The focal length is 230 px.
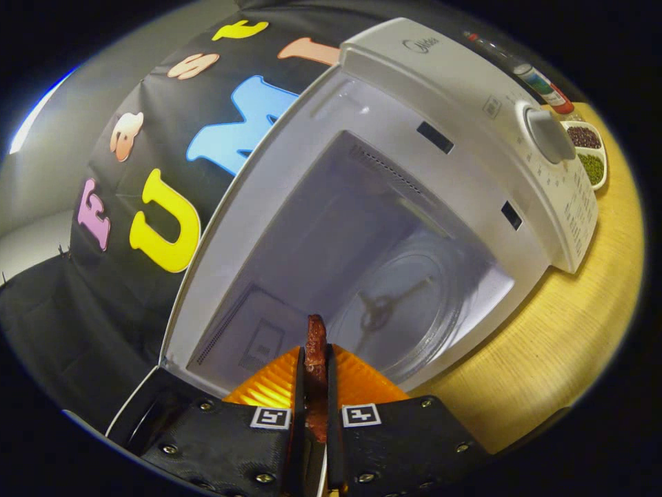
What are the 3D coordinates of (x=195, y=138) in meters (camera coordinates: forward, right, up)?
(0.499, -0.387, 0.377)

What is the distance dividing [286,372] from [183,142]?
732 mm

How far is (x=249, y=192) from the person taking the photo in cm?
10.7

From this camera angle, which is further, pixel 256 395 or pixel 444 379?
pixel 444 379

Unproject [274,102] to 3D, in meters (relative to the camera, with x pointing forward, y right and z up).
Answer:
(0.468, -0.142, 0.449)

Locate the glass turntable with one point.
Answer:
[413,297]

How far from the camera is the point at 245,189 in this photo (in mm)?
107

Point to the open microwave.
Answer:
(455, 90)

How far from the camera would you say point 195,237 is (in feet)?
1.89

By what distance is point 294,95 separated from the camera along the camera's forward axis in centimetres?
46.1

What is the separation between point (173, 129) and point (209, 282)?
28.48 inches

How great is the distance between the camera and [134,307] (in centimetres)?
62.8

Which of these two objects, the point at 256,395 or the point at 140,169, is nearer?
the point at 256,395

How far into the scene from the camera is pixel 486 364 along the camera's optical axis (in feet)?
0.47

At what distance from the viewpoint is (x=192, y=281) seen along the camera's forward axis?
123mm

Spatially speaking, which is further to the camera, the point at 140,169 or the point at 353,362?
the point at 140,169

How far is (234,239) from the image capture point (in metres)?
0.12

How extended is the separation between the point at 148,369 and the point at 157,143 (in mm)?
985

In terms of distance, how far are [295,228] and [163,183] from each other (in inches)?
22.04
